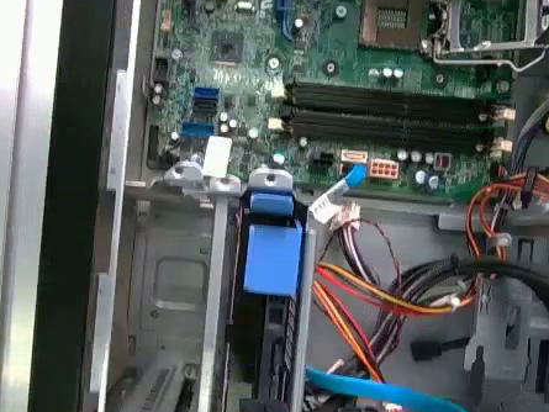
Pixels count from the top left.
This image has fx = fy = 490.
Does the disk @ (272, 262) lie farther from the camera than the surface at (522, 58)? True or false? False.
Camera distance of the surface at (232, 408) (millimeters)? Close to 192 mm.
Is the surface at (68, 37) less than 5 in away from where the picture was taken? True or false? False.
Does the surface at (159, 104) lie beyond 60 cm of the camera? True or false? False.
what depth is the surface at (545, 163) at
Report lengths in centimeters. 36.0 cm, roughly.
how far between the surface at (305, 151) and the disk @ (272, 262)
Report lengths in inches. 6.2 in or so.
